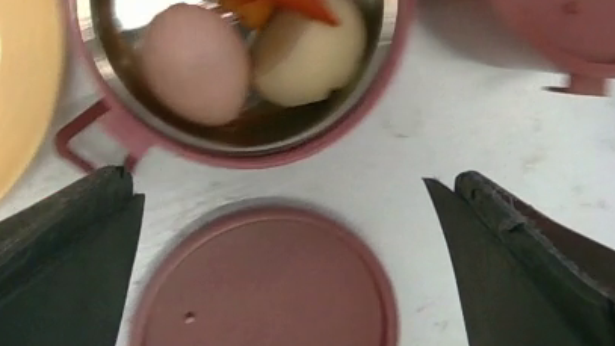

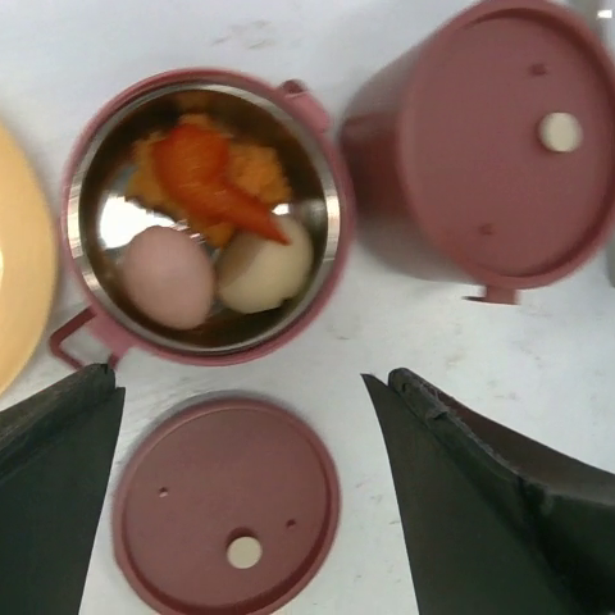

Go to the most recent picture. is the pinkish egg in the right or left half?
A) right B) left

B

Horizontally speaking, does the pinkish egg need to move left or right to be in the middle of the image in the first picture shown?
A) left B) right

B

